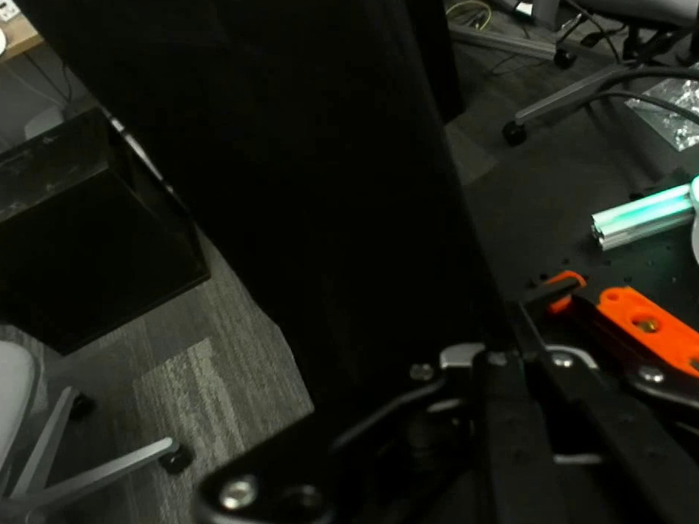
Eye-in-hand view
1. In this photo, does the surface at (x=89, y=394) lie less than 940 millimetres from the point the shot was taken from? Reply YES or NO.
NO.
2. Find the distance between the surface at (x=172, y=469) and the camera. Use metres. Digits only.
1.386
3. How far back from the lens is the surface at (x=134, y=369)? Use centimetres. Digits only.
166.0
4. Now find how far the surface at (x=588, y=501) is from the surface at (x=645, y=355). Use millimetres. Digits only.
367
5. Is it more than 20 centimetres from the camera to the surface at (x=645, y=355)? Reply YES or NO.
YES.
